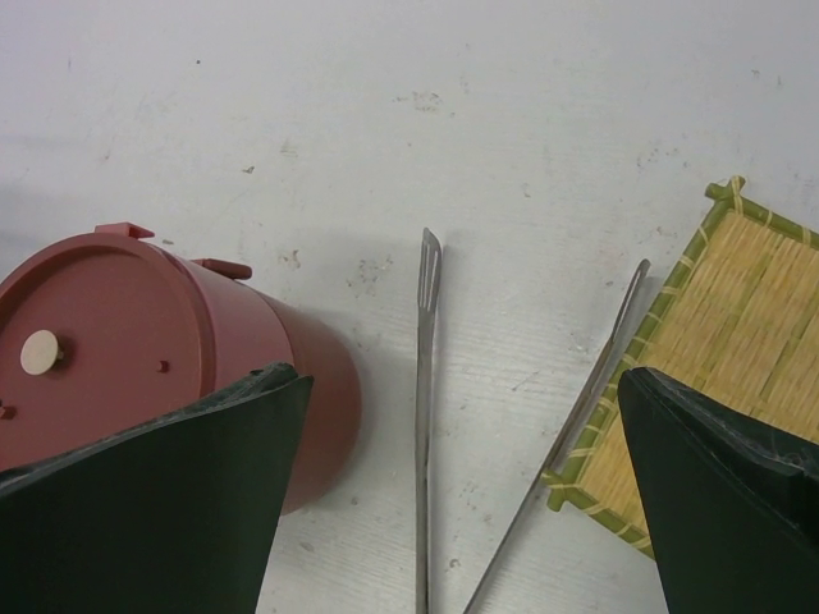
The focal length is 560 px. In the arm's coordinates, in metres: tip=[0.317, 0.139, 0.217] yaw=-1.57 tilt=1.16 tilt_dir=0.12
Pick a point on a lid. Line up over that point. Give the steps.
Lid: pixel (86, 348)
Going straight down, the gripper lands at: (557, 422)
Error right in the picture ≈ -0.197 m
Error up in the picture ≈ 0.026 m
Picture right, in the arm's axes = (cos(yaw), sin(yaw)) = (cos(-1.57), sin(-1.57)) = (0.001, -1.000)
Picture up, in the arm's axes = (-sin(yaw), cos(yaw)) = (1.000, 0.001)
Move = error right × picture right + error up × picture up = -0.197 × (0.001, -1.000) + 0.026 × (1.000, 0.001) = (0.026, 0.197) m
Goal = tip + move = (0.317, 0.139) + (0.026, 0.197) = (0.343, 0.336) m
Length of the move = √(0.026² + 0.197²) = 0.199 m
Lined up before the move (within 0.02 m)? 0.199 ≥ 0.02, so no
